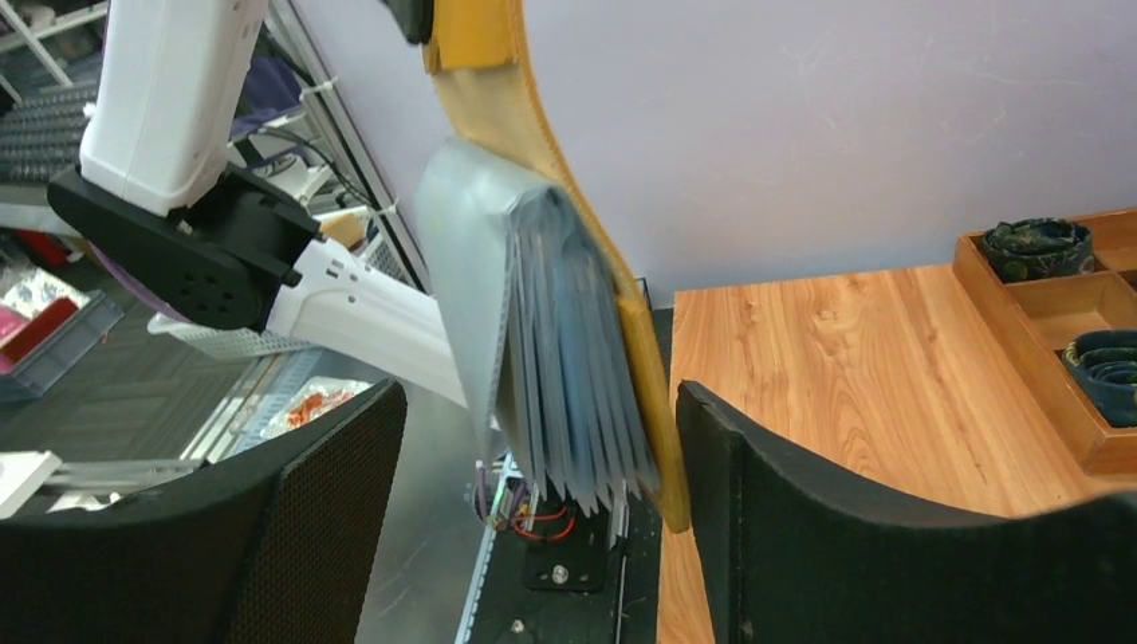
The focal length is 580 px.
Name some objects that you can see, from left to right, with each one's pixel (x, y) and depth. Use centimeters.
1. gray plastic bin: [36, 372], 275.2 cm
2. rolled dark green belt: [1029, 248], 51.2 cm
3. wooden compartment tray: [1033, 321], 53.8 cm

